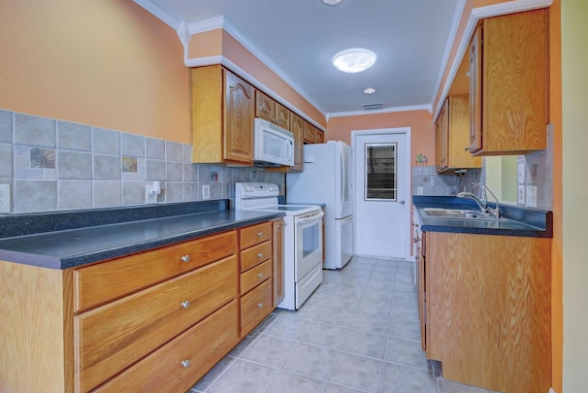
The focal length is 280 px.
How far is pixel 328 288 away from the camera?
2943 mm

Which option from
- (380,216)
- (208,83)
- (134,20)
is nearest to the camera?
(134,20)

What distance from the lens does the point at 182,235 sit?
130cm

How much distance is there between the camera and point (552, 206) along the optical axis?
134 centimetres

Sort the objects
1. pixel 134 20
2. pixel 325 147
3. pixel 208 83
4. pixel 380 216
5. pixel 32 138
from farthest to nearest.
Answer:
pixel 380 216, pixel 325 147, pixel 208 83, pixel 134 20, pixel 32 138

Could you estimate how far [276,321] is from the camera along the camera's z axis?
224 cm

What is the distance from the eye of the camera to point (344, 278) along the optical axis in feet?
10.7

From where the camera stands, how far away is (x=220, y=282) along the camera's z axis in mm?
1596

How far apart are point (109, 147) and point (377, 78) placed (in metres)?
2.58

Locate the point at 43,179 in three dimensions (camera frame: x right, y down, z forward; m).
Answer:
(-1.15, -0.08, 1.32)

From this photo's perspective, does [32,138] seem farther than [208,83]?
No

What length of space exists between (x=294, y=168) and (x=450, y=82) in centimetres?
176

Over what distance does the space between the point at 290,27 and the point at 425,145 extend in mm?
2694

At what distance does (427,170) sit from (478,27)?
2596 millimetres

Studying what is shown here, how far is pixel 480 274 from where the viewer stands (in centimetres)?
147

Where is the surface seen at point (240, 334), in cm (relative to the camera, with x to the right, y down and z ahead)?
(-34, 87, 179)

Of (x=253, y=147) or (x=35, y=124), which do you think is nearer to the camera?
(x=35, y=124)

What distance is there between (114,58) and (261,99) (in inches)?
47.5

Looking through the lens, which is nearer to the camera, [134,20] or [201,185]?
[134,20]

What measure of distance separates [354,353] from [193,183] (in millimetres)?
1660

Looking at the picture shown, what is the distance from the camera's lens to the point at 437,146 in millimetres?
3648

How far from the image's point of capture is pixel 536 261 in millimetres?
1379

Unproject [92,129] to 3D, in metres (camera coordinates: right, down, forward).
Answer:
(-1.07, -0.36, 1.53)
